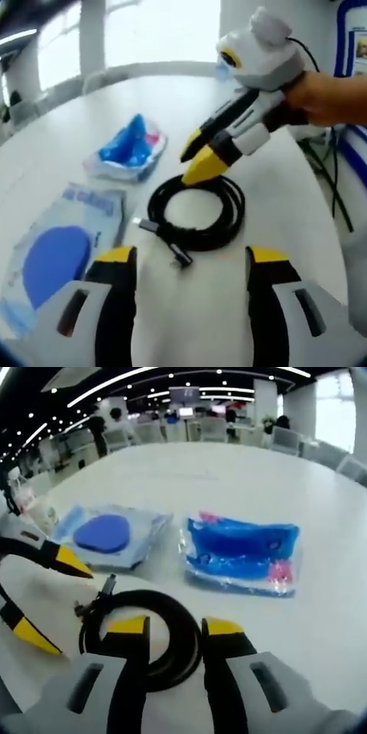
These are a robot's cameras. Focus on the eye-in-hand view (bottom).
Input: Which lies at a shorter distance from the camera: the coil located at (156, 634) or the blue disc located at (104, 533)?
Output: The coil.
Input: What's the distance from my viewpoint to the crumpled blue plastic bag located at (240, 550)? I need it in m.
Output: 0.177 m.
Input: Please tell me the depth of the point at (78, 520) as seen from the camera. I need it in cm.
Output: 25.9 cm.
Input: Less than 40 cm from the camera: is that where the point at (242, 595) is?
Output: Yes.
